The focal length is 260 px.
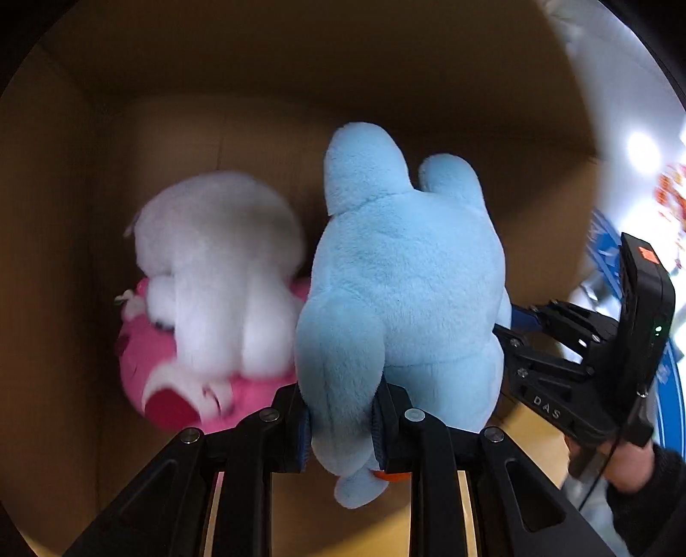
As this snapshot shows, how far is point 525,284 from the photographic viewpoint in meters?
0.232

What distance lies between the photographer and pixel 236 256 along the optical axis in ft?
0.583

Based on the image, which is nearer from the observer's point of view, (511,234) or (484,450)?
(484,450)

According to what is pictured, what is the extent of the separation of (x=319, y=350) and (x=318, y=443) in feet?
0.137

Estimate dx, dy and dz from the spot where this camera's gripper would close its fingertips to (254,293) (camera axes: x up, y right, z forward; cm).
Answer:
(3.7, -5.9, 5.0)

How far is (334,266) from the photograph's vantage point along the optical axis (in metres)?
0.108

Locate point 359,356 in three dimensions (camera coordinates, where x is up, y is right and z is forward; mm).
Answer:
(-22, 7, 96)

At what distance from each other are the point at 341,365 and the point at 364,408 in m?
0.022

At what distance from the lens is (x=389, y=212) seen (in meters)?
0.096

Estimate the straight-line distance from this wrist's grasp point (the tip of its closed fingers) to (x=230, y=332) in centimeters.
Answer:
8.4

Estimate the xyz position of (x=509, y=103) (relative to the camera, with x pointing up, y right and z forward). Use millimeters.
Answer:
(183, 161, 159)

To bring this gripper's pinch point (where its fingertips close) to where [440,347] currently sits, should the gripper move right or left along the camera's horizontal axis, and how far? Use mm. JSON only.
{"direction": "right", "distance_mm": 44}

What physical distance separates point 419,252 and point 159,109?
12.72 inches

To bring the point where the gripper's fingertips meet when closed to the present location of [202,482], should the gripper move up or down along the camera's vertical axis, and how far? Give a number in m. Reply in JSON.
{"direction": "down", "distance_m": 0.021}

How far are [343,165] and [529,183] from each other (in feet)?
0.770

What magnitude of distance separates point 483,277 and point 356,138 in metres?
0.083

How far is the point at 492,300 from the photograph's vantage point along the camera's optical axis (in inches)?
4.27

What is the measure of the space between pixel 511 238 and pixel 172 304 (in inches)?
12.86

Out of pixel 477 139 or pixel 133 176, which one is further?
pixel 477 139

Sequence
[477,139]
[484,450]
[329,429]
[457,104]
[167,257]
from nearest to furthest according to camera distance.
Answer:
[484,450] < [329,429] < [167,257] < [457,104] < [477,139]

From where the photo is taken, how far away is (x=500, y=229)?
0.824 feet

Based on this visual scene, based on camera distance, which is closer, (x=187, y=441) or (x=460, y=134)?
(x=187, y=441)

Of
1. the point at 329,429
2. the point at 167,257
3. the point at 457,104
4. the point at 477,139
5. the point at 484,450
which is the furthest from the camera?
the point at 477,139

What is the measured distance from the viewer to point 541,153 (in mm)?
184

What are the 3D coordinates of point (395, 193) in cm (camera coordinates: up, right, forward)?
(4.0, 2.2, 9.6)

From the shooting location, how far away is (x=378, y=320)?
10.1 cm

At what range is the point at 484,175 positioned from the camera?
25.4cm
